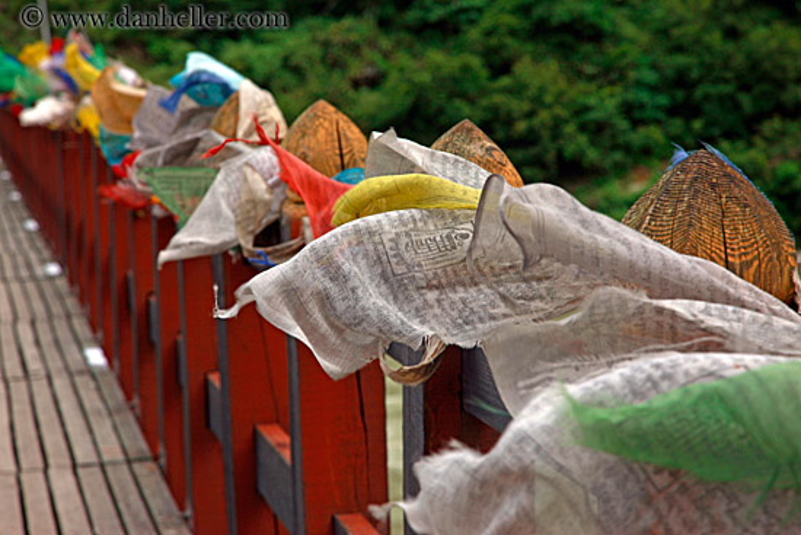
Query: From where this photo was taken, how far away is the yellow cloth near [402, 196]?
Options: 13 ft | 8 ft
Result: 8 ft
